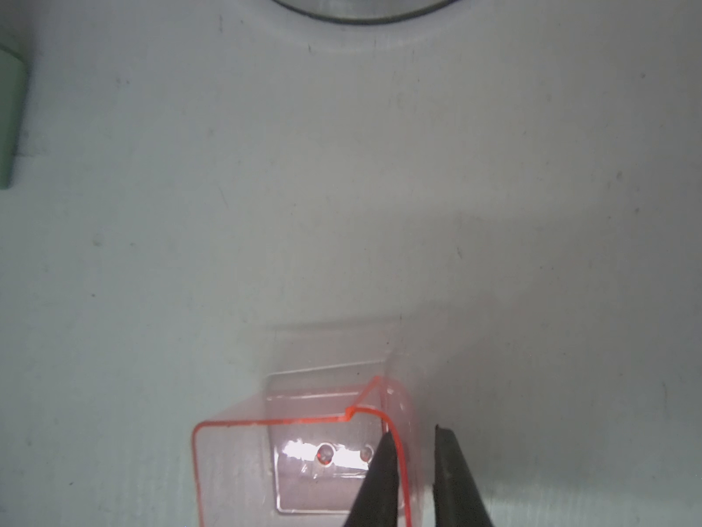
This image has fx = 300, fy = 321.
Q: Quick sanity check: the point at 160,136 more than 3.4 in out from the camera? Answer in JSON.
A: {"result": true}
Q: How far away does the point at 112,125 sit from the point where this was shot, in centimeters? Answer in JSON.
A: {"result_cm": 13.5}
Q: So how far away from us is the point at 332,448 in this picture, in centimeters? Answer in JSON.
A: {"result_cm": 10.9}
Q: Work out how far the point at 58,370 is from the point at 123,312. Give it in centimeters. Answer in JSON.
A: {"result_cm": 3.6}
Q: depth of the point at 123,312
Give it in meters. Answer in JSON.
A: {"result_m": 0.130}
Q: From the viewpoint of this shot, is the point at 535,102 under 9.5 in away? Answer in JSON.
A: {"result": true}
